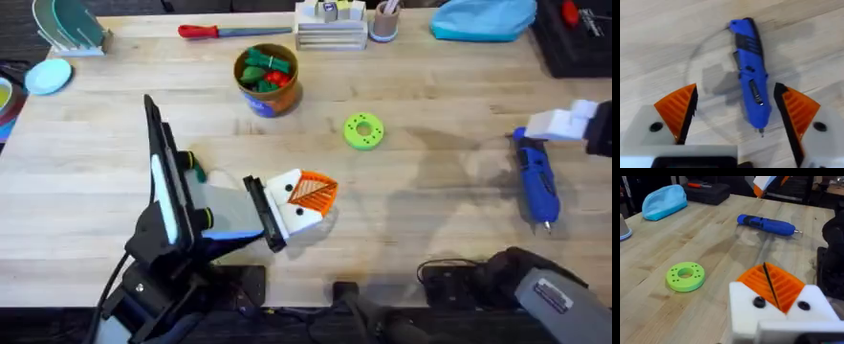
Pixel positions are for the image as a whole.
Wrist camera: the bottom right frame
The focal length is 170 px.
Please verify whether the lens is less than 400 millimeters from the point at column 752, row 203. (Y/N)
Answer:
N
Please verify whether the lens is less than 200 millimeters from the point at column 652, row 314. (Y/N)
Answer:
N
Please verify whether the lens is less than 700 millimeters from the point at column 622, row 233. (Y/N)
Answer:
Y
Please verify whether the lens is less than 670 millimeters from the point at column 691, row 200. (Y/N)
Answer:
N
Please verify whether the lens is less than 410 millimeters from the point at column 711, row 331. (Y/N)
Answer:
Y
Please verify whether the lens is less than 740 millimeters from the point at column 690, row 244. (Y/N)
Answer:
Y
